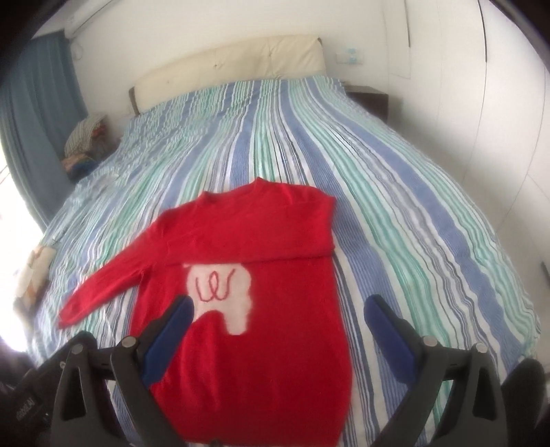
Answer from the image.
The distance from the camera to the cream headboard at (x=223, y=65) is 116.5cm.
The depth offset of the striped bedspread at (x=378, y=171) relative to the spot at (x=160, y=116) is -77.2cm.
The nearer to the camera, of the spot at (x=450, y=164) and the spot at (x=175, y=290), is the spot at (x=175, y=290).
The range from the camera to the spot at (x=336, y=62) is 129.6cm.
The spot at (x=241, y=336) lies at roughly 25.4cm from the camera.
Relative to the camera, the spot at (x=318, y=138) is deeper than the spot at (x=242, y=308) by 33.2cm.
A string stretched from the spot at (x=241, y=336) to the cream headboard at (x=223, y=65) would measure 171.3cm.
